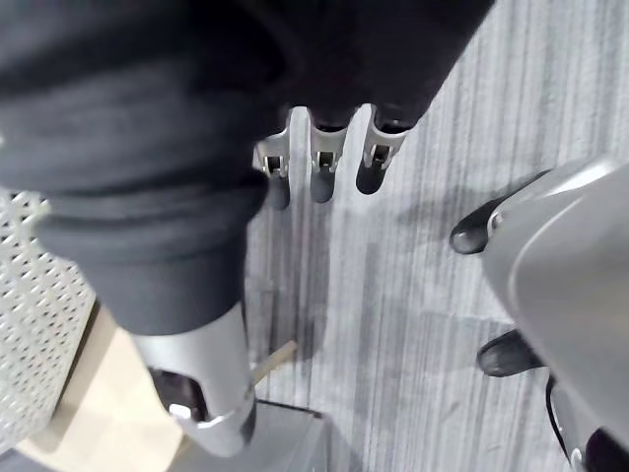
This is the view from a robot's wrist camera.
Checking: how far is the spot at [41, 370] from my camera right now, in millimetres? 222 millimetres
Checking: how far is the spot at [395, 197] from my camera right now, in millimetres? 586 millimetres
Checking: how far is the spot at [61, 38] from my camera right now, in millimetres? 33 millimetres
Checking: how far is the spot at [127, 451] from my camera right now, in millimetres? 259 millimetres
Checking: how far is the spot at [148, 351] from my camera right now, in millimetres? 60 millimetres
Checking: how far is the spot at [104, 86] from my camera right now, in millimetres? 37 millimetres
